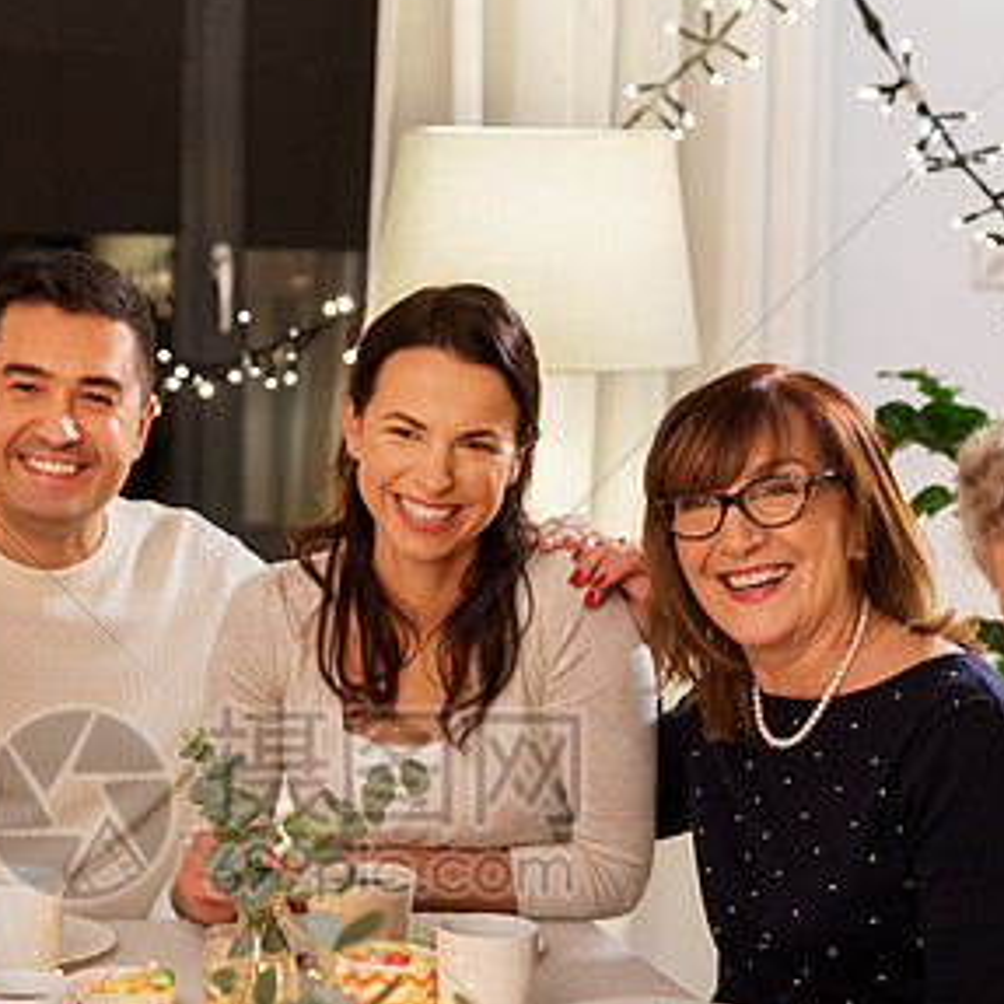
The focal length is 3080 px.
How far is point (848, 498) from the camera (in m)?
2.84
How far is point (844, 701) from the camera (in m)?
2.87
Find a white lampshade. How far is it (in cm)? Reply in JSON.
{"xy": [547, 239], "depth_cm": 414.0}
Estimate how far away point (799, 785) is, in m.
2.88
